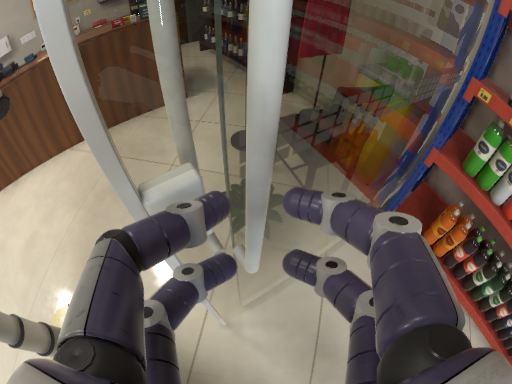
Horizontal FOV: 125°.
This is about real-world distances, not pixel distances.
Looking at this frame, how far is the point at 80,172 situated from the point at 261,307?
6.290 ft

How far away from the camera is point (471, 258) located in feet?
3.159

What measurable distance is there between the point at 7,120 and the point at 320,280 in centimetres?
275.8

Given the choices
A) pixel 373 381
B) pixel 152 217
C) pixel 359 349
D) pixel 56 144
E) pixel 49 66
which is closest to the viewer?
pixel 373 381

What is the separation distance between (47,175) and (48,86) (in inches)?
34.71

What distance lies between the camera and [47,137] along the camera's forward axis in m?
1.676

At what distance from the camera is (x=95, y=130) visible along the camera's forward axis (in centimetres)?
13.5

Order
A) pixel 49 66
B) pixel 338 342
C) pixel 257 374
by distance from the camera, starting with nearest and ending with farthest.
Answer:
pixel 257 374 < pixel 338 342 < pixel 49 66

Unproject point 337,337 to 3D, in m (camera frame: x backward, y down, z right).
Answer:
(-1.064, 0.803, 0.450)

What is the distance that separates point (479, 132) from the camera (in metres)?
1.055

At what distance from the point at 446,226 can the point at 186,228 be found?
4.996 ft

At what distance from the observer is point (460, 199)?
137.6cm

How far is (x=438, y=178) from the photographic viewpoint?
151.3 centimetres

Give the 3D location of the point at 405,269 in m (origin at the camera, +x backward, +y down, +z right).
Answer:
(-0.070, 0.028, 0.054)

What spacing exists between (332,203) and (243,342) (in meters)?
1.198

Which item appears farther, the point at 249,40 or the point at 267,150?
the point at 267,150

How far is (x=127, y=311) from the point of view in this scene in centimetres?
6.4

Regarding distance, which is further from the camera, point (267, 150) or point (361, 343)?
point (267, 150)

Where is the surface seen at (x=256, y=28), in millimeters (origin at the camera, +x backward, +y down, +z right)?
(-105, -88, 0)

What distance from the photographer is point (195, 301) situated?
0.162m

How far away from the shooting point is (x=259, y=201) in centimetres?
22.6

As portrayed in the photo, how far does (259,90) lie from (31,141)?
2740 millimetres

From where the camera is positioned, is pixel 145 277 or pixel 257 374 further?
pixel 145 277
